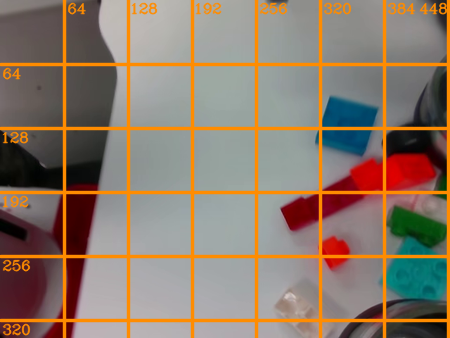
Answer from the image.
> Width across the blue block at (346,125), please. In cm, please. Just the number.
3.1
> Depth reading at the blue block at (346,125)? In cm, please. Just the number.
27.9
